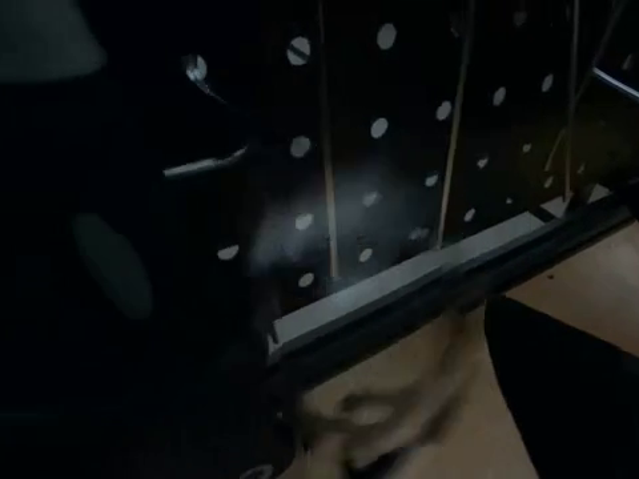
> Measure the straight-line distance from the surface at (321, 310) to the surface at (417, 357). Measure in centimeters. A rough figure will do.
roughly 6 centimeters
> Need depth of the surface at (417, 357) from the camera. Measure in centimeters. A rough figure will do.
roughly 22 centimeters
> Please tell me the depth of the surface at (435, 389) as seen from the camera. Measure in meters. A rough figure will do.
roughly 0.21 meters
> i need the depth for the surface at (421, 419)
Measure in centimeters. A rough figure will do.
roughly 20 centimeters
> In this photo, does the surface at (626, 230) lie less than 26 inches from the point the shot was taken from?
yes
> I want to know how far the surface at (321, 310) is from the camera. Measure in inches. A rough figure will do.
roughly 8 inches
